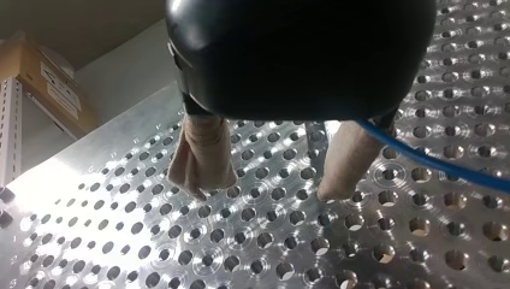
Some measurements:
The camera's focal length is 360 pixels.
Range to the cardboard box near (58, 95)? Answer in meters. 1.420 metres.
